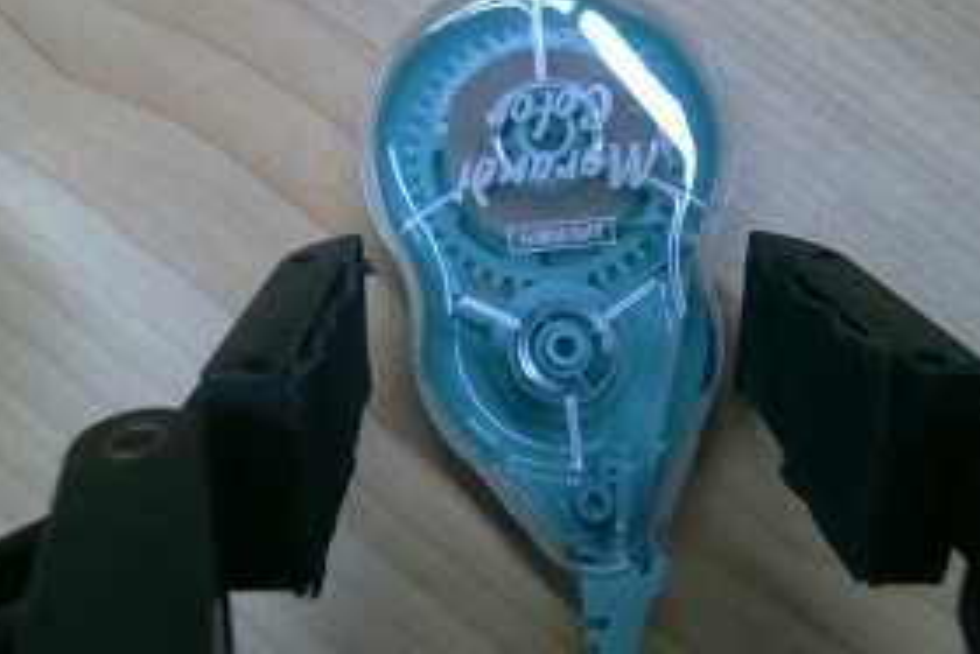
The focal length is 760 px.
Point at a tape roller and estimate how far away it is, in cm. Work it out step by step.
Location: (551, 288)
Edge pixels: (412, 305), (720, 315)
Apparent span = √((720 − 412)² + (315 − 305)²) = 308 px
Actual span ≈ 4.0 cm
Distance = focal length × actual span / apparent span = 760 × 4.0 / 308 = 9.9 cm
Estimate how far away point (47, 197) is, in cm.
11.8
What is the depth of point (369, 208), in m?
0.11
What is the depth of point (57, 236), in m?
0.12
